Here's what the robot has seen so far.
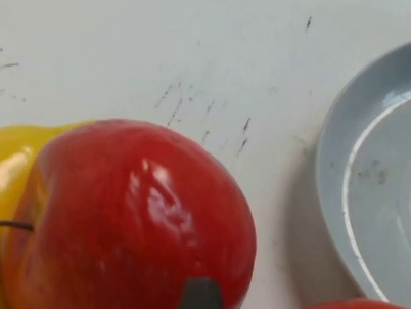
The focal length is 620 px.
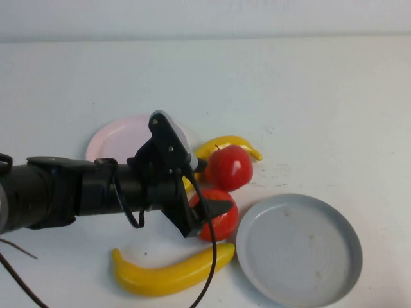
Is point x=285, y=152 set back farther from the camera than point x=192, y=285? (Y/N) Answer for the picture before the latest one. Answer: Y
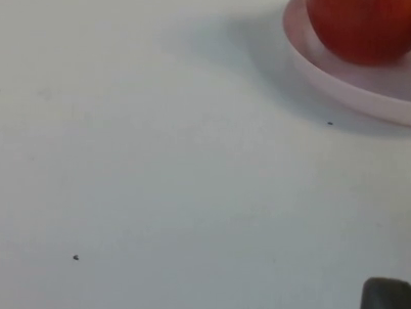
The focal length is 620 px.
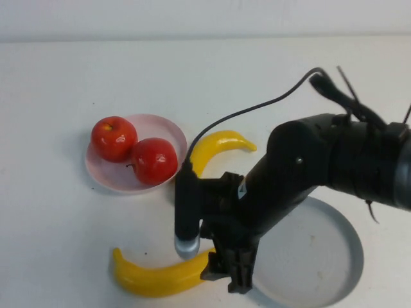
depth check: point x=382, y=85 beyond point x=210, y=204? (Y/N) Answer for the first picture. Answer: Y
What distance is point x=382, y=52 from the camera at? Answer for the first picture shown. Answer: 29.8 cm
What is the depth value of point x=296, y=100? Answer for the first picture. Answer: 28.2 cm
